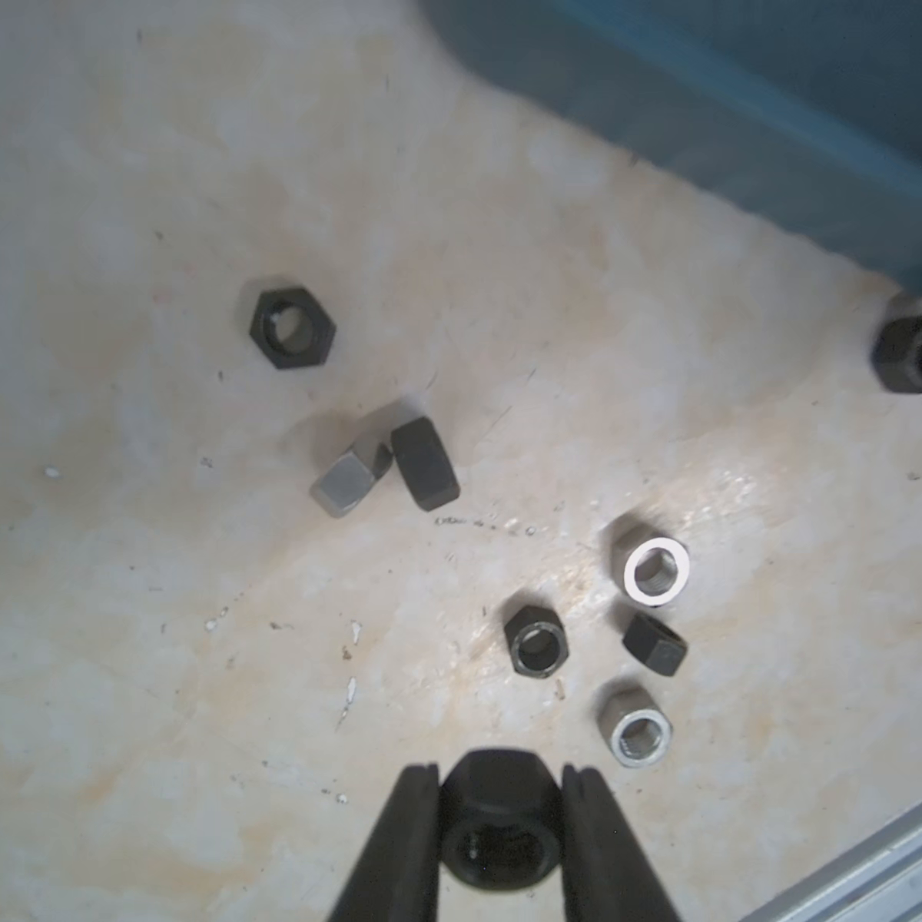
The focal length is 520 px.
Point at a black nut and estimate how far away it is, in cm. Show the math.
Location: (290, 331)
Opposite edges: (249, 332), (333, 323)
Apparent size = √((333 − 249)² + (332 − 323)²) = 84 px
Actual size ≈ 2.3 cm
Distance = focal length × actual size ÷ apparent size = 520 × 2.3 ÷ 84 = 14.2 cm
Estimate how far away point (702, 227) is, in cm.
16.2
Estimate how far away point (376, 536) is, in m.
0.172
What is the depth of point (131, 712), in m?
0.174
